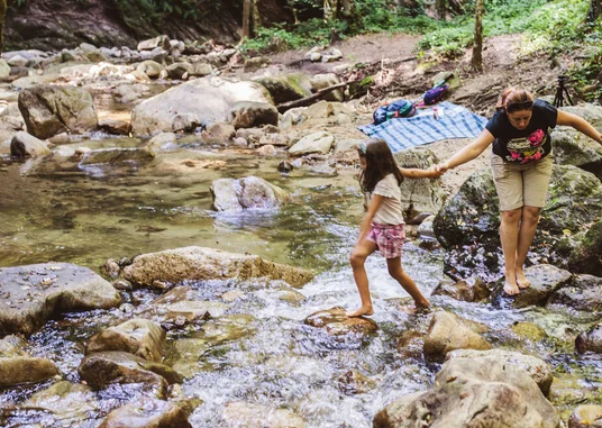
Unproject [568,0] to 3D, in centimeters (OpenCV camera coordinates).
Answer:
(874, -696, 1919)

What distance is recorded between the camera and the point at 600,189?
611 cm

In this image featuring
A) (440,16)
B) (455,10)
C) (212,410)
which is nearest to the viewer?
(212,410)

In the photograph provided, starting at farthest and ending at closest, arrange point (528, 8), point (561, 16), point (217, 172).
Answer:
point (528, 8) > point (561, 16) > point (217, 172)

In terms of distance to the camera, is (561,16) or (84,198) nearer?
(84,198)

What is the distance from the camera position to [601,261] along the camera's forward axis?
531cm

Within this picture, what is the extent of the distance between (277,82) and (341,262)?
1170 cm

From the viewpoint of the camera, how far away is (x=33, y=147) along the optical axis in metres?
12.5

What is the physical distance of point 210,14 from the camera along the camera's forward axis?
118 feet

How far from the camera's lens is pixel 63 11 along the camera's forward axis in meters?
32.7

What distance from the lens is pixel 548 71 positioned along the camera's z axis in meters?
12.8

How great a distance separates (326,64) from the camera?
21.3 m

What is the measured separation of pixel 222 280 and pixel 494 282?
2652 mm

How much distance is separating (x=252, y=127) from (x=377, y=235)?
10983 millimetres

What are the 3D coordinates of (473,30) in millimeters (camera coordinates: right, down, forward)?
(5395, -5727, 18421)

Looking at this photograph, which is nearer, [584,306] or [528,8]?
[584,306]

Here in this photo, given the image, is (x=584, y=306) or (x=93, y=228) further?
(x=93, y=228)

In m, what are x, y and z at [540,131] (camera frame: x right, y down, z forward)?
(1.91, -0.65, 4.68)

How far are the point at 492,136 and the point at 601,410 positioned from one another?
230 centimetres

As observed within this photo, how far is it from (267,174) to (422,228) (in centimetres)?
431

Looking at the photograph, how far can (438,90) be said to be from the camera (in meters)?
13.4

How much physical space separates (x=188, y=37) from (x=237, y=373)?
1330 inches

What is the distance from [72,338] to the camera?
15.5 feet
